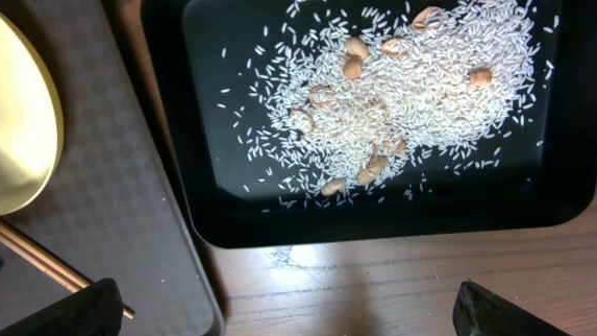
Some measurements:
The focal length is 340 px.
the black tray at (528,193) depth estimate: 25.4cm
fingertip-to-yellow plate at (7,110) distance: 30.5cm
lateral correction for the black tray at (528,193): Right
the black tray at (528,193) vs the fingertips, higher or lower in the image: Higher
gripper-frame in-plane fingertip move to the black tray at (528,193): Right: 18.5cm / down: 3.9cm
